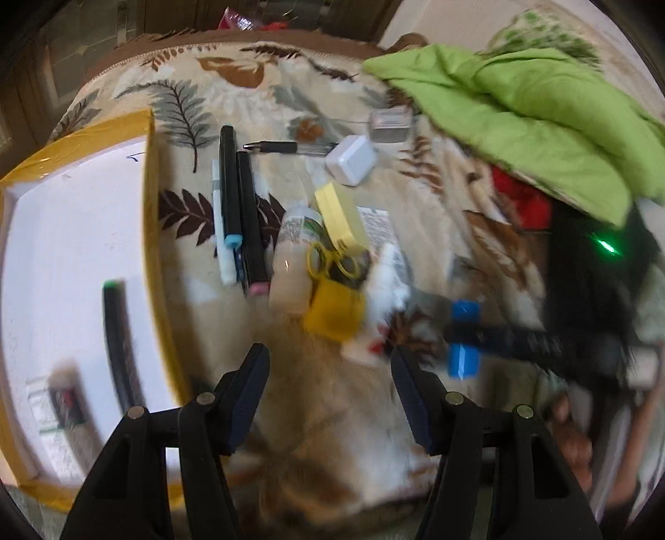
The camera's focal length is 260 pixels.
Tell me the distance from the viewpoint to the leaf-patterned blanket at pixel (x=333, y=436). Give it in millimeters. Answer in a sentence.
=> The leaf-patterned blanket at pixel (x=333, y=436) is at a depth of 145 mm.
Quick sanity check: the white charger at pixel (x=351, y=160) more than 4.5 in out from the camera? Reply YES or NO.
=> YES.
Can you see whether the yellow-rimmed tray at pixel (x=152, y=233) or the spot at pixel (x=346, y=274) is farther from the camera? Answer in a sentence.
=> Ranking the yellow-rimmed tray at pixel (x=152, y=233) and the spot at pixel (x=346, y=274) by depth, the farther comes out as the spot at pixel (x=346, y=274).
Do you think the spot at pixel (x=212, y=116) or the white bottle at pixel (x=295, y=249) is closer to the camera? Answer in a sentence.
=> Comparing the spot at pixel (x=212, y=116) with the white bottle at pixel (x=295, y=249), the nearer to the camera is the white bottle at pixel (x=295, y=249).
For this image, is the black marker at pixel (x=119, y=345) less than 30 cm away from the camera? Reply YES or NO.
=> YES.
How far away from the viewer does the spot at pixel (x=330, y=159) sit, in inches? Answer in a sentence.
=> The range from the camera to the spot at pixel (x=330, y=159) is 9.0 in.
